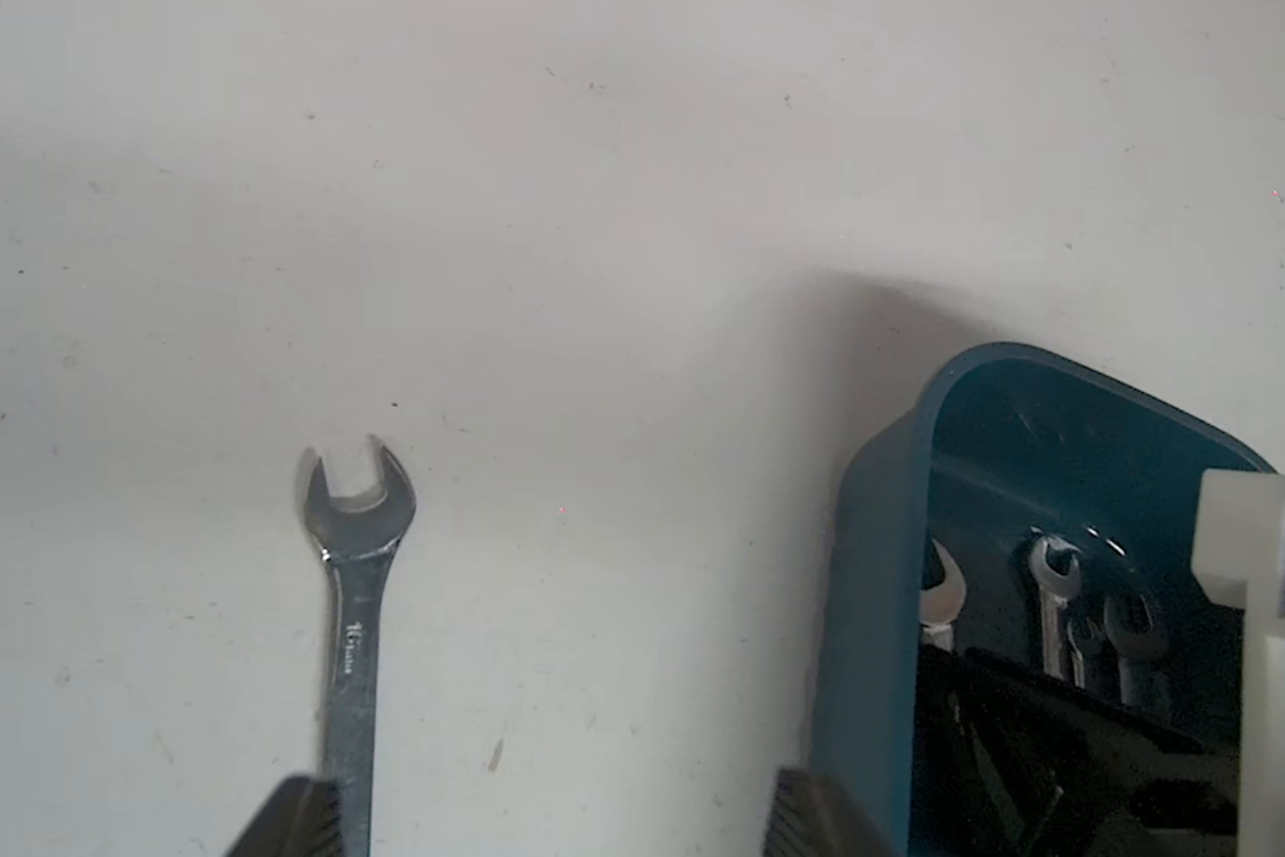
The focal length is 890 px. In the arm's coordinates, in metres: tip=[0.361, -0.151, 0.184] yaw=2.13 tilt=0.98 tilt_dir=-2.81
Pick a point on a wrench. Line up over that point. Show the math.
Wrench: pixel (359, 530)
Going straight down, the gripper lands at: (364, 802)
Offset right in the picture ≈ -0.008 m
Offset up in the picture ≈ 0.068 m
Picture right, in the arm's axes = (cos(yaw), sin(yaw)) = (cos(2.13), sin(2.13)) = (-0.531, 0.848)
Picture up, in the arm's axes = (-sin(yaw), cos(yaw)) = (-0.848, -0.531)
Move = offset right × picture right + offset up × picture up = -0.008 × (-0.531, 0.848) + 0.068 × (-0.848, -0.531) = (-0.053, -0.043) m
Target = tip + move = (0.361, -0.151) + (-0.053, -0.043) = (0.308, -0.194) m
Distance to move = √((-0.053)² + (-0.043)²) = 0.068 m
Already lined up (within 0.02 m)? 0.068 ≥ 0.02, so no
